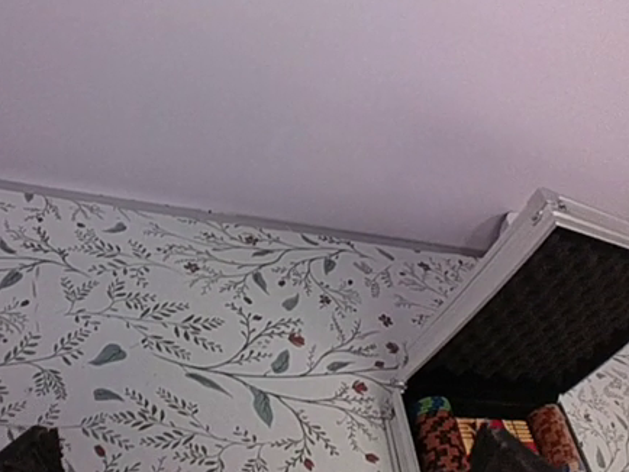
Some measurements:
<question>is the lid at (x=560, y=304) more distant from the lens than the point at (x=578, y=235)
Format: JSON</question>
<answer>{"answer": true}</answer>
<question>Which lies at the greater depth: the point at (x=163, y=325) or the point at (x=165, y=407)? Format: JSON</question>
<answer>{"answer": "point at (x=163, y=325)"}</answer>
<question>How far away does the point at (x=305, y=430) sit from the point where this was shot? Use centimeters. Format: JSON</question>
<answer>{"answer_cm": 37.8}</answer>
<question>From the point at (x=578, y=235), how far is the lid at (x=560, y=304)? Use centimeters. Format: JSON</question>
<answer>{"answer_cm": 7.6}</answer>
<question>Depth estimate for the point at (x=573, y=340), please. Use centimeters. Format: JSON</question>
<answer>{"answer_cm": 38.8}</answer>
<question>In this picture, how far from the camera is the point at (x=583, y=332)? Use centimeters. Format: JSON</question>
<answer>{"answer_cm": 38.1}</answer>
<question>Please report the distance between the lens and the point at (x=28, y=267). Use centimeters. Format: JSON</question>
<answer>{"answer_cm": 39.7}</answer>
